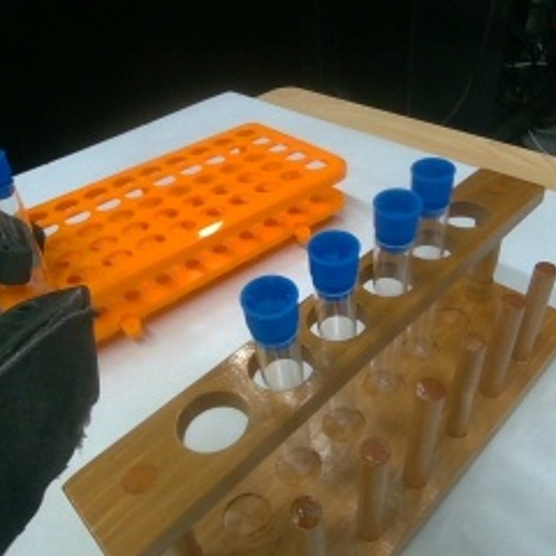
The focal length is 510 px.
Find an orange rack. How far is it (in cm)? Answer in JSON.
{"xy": [167, 223], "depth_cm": 32.4}
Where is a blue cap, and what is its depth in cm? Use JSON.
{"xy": [269, 295], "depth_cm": 14.6}
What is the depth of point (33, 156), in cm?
108.5
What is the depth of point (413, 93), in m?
1.563
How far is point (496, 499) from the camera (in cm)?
21.4
